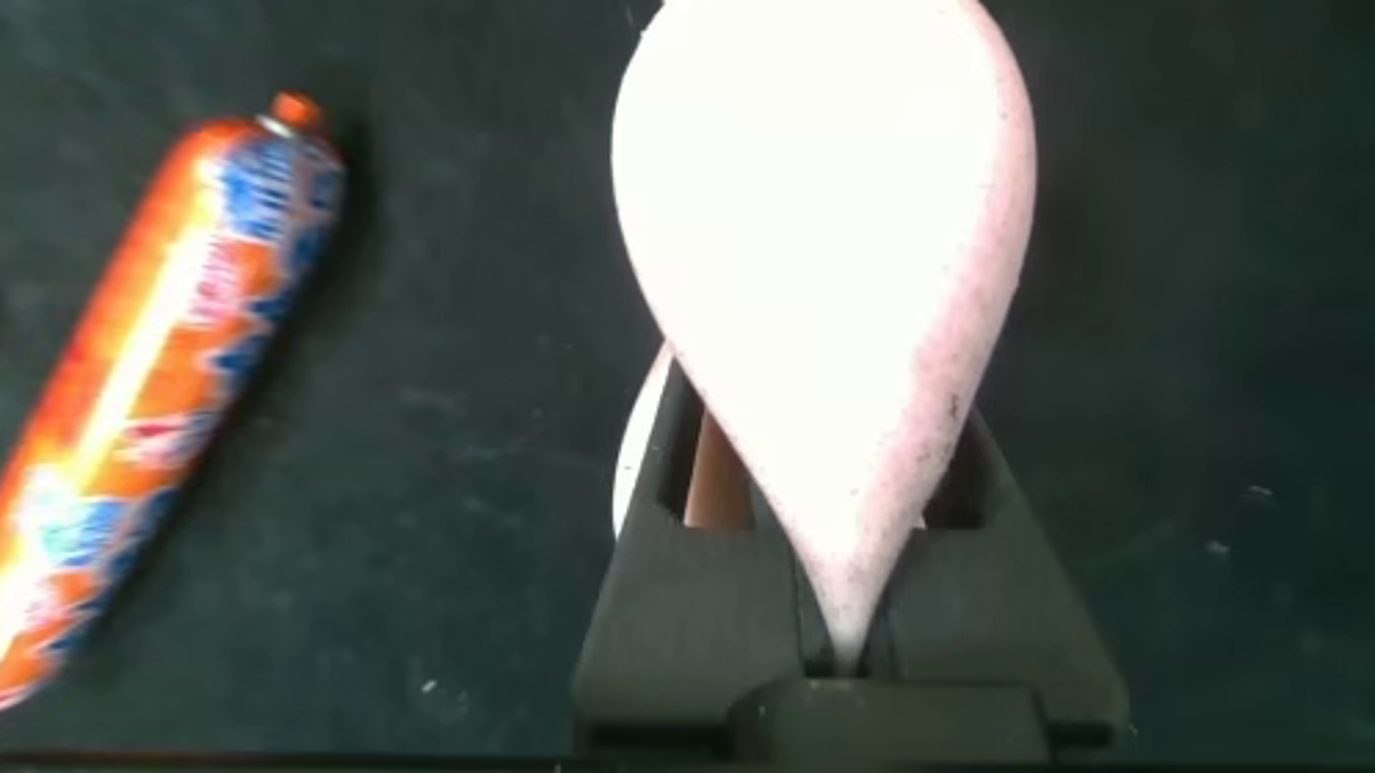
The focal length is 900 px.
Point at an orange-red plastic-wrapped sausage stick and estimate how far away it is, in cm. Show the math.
Position in the image: (225, 238)
Edges: (55, 373), (198, 450)
Apparent span = √((198 - 55)² + (450 - 373)²) = 162 px
Real span ≈ 3.1 cm
Depth = focal length × real span / apparent span = 900 × 3.1 / 162 = 17.2 cm
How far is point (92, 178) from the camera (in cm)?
18.5
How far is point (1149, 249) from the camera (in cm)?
16.4
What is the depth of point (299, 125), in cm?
16.5
